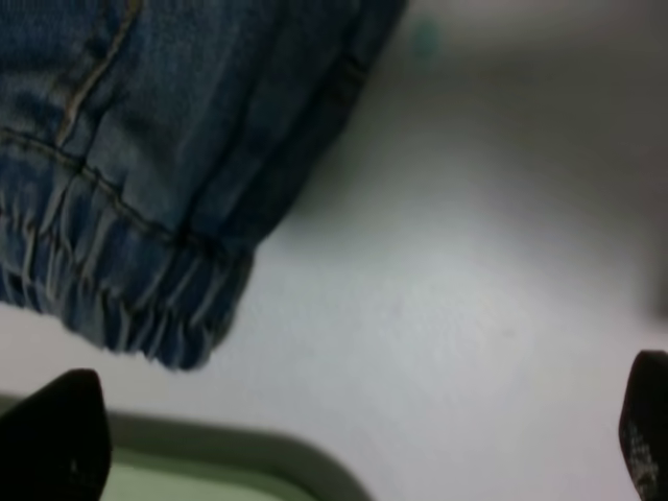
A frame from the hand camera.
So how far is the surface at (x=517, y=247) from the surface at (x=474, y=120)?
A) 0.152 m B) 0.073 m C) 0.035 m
C
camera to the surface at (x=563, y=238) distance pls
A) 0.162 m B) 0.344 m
A
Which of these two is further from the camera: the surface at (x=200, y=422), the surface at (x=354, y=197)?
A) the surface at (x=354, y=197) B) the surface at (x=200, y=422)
B
